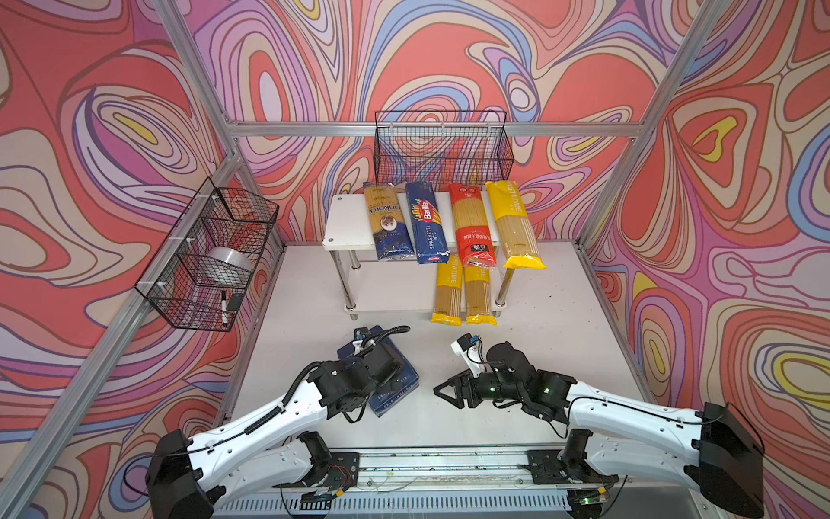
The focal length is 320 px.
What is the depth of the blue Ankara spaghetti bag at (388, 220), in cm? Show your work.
Physical size ≈ 8.0 cm
Endpoints: (372, 223), (403, 217)
Size in the image = √((403 - 372)² + (223 - 217)²) = 32 px
Distance from the camera = focal length × physical size / size in the image = 320 × 8.0 / 32 = 80.0 cm
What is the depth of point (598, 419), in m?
0.522
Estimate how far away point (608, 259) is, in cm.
112.4
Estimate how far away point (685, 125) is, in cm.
80.5
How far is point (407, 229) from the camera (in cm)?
76.8
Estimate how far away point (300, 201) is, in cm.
112.7
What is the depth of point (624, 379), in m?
0.907
